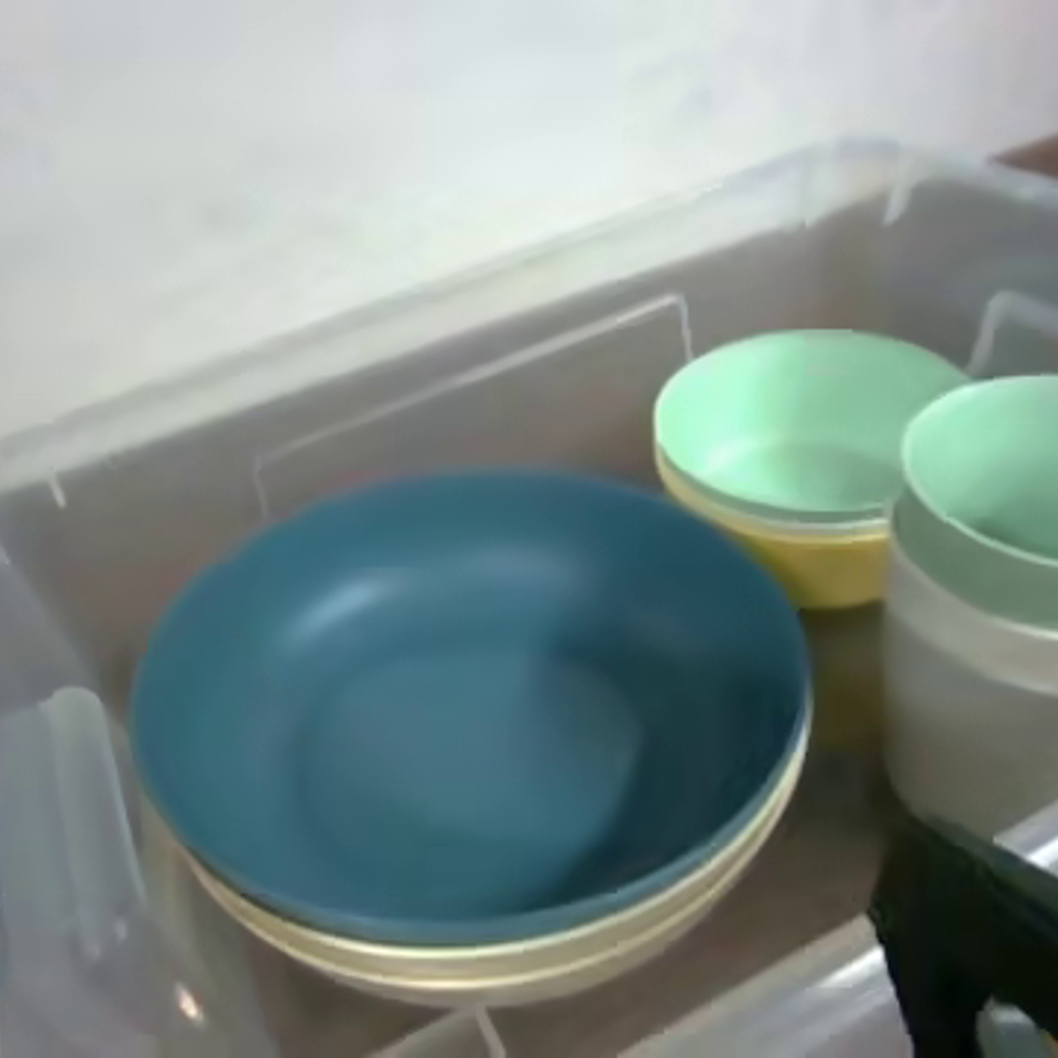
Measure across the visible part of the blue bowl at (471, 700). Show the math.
Real size ~ 19.2 cm
Opposite edges: (137, 742), (806, 675)
Apparent size = sqrt((806 - 137)**2 + (742 - 675)**2) = 672 px
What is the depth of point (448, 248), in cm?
58.6
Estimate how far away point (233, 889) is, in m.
0.24
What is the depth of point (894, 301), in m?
0.41
